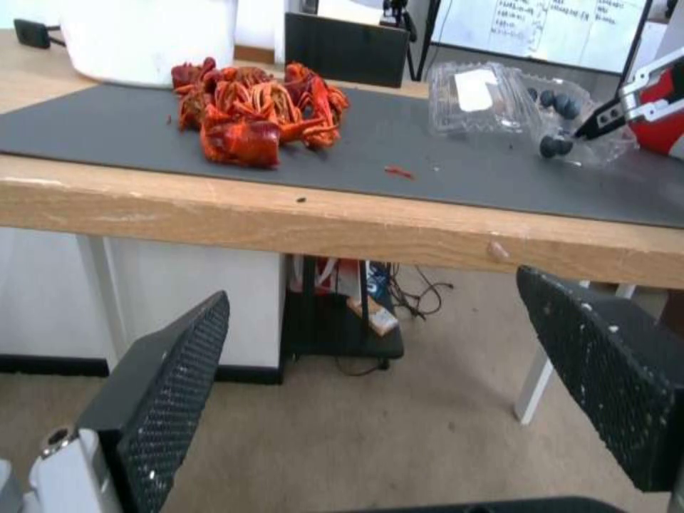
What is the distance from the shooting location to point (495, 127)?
1.190 ft

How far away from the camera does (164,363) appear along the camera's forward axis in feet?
0.266

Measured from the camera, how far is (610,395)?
3.07 inches

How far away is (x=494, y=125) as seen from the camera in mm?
362

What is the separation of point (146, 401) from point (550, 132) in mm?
413

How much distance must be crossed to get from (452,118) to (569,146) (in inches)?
4.87

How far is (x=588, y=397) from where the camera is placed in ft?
0.280

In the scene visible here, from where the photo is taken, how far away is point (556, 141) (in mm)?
357

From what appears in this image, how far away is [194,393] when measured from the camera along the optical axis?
0.303 ft

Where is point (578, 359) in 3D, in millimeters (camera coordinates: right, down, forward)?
(61, 19, 88)

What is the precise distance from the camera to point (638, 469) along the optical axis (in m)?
0.072

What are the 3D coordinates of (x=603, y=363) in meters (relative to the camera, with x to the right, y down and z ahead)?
(0.061, 0.018, 0.079)

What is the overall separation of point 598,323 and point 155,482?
10.5cm

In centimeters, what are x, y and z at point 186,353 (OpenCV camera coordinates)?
(-4.0, 1.8, 8.9)

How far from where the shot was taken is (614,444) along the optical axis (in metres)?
0.078
